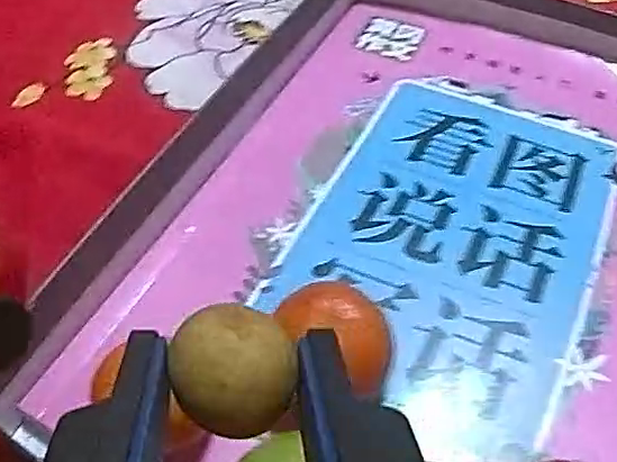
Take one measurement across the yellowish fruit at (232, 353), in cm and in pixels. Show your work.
Real span ~ 2.4 cm
Opposite edges: (232, 304), (232, 437)
Apparent span = 437 - 304 = 133 px
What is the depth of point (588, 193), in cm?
26.7
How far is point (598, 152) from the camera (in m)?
0.284
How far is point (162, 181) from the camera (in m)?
0.274
